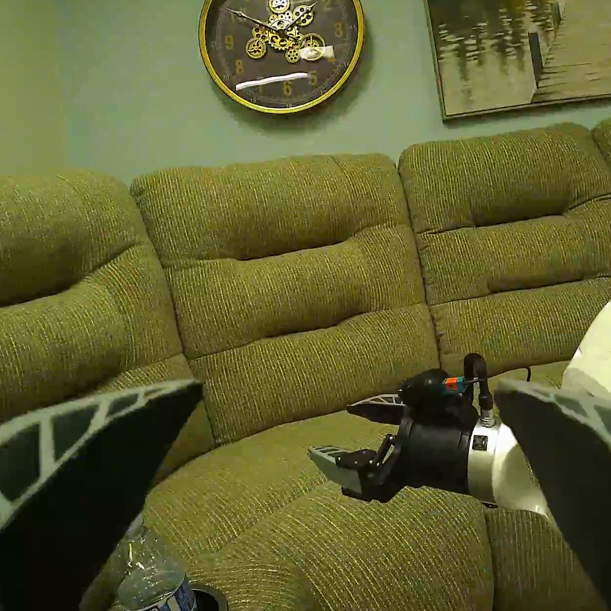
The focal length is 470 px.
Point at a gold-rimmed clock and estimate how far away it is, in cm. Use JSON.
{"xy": [279, 17], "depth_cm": 164.8}
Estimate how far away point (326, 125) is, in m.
1.724
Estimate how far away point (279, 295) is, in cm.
113.6
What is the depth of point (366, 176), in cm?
132.7
